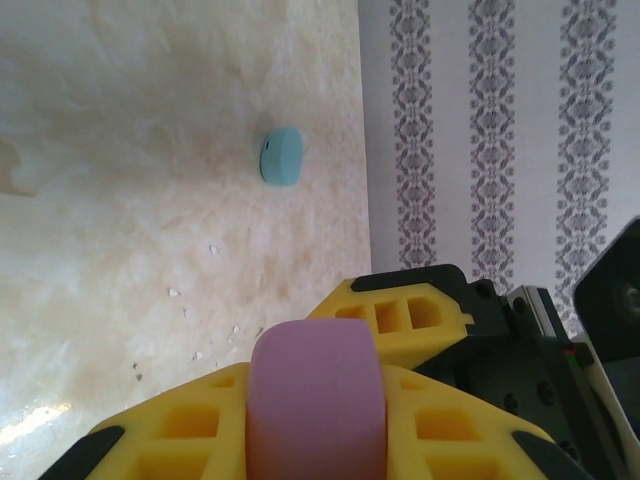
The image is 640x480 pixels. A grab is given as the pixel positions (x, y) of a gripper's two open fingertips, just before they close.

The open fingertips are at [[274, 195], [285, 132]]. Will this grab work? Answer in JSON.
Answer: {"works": true}

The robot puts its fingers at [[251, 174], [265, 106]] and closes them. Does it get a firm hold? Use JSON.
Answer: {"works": false, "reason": "slips"}

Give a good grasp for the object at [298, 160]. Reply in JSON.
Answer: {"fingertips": [[267, 113], [283, 199]]}

